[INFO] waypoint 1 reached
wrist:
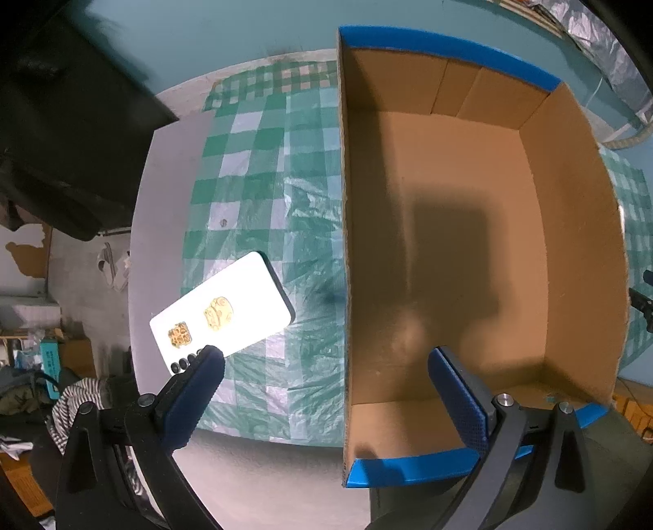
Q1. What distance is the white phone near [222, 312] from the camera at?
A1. Its depth is about 22.0 cm.

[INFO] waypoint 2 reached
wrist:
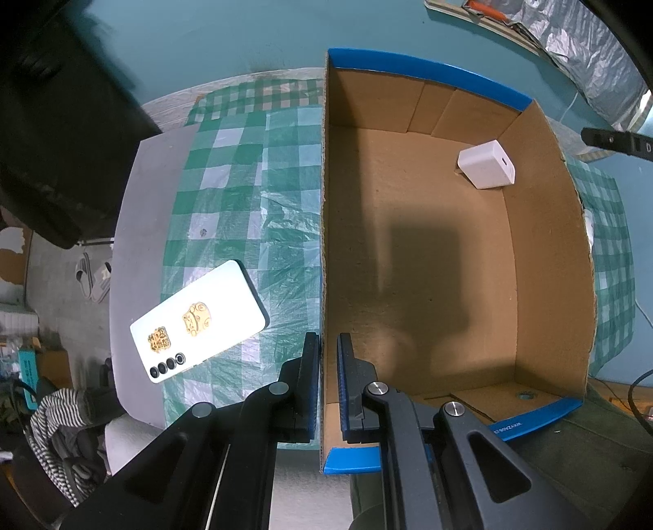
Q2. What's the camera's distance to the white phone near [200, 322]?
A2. Looks like 22.0 cm.

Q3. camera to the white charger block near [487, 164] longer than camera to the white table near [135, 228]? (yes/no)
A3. no

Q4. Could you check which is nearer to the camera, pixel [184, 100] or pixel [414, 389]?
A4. Pixel [414, 389] is closest.

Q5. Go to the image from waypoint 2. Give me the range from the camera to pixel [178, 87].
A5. I'd say 59.5 cm.

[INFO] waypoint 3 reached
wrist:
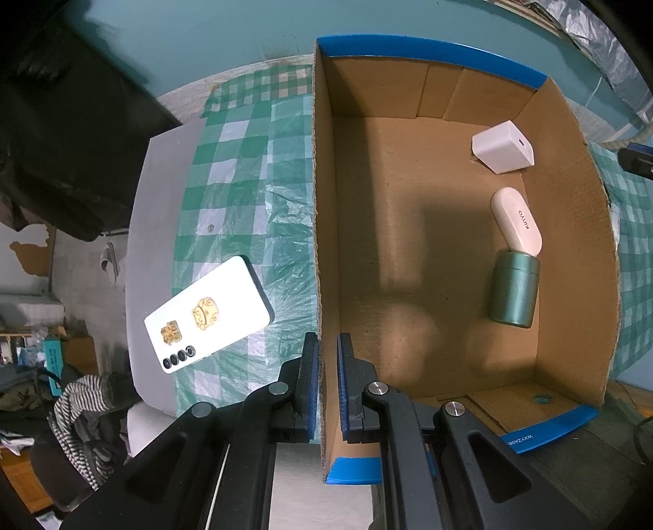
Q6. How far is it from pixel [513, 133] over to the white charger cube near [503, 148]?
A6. Just about 1.8 cm.

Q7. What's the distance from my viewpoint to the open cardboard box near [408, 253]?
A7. The open cardboard box near [408, 253] sits about 21.5 cm away.

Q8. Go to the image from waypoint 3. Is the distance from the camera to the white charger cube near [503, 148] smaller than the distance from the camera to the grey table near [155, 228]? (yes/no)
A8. yes

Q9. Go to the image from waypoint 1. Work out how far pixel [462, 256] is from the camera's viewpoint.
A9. Maybe 20.3 cm.

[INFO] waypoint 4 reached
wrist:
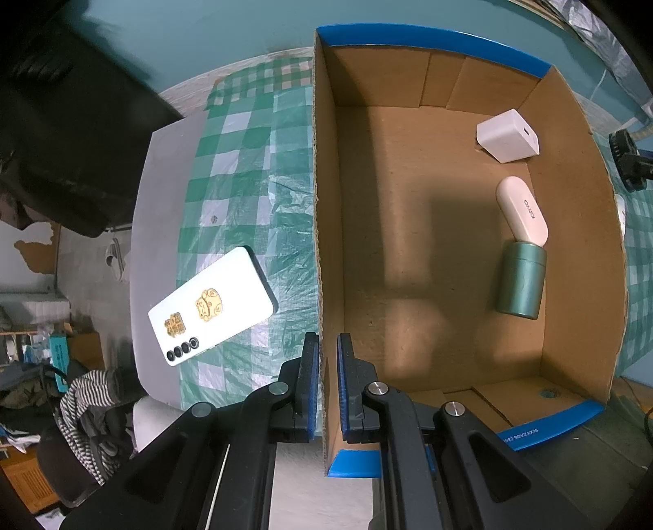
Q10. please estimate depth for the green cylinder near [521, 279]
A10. Estimated at 16.0 cm.

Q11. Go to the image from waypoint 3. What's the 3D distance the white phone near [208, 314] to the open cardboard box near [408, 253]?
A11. I'd say 20.1 cm.

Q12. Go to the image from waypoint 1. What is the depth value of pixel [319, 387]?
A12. That's 21.0 cm.

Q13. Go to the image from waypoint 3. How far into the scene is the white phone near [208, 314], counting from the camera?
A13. Somewhere near 23.1 cm.

